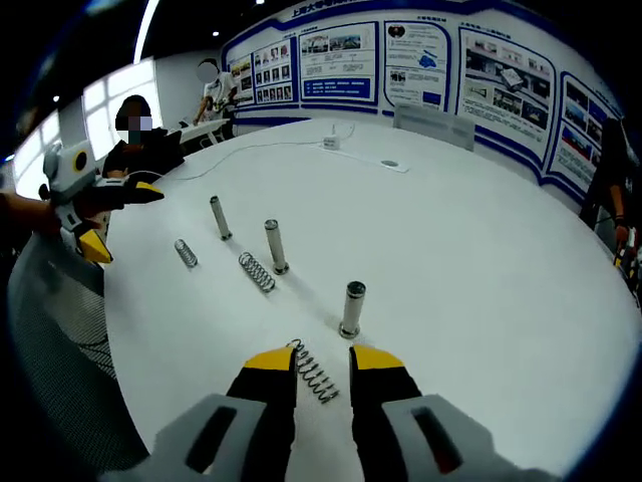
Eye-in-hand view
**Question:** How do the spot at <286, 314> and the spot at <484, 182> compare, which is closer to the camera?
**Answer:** spot at <286, 314>

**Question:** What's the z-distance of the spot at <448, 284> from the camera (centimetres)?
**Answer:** 19.1

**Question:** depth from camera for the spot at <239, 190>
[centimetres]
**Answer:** 35.3

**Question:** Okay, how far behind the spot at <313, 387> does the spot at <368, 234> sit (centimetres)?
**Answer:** 12.7

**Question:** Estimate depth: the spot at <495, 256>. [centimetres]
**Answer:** 21.9

